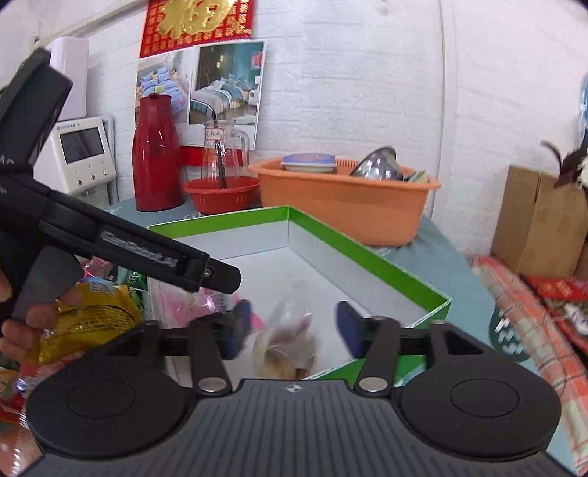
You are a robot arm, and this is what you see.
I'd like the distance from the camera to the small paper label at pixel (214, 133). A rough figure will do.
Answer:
0.55 m.
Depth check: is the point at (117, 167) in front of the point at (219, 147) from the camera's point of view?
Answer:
No.
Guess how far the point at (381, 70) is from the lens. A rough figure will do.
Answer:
0.53 m.
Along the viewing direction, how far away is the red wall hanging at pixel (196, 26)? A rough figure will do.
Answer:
0.53 m.
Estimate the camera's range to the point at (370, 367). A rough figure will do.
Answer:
0.06 m.
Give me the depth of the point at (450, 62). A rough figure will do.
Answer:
0.47 m.
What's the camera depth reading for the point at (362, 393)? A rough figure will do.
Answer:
0.05 m.
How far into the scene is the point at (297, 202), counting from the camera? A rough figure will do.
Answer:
0.42 m.
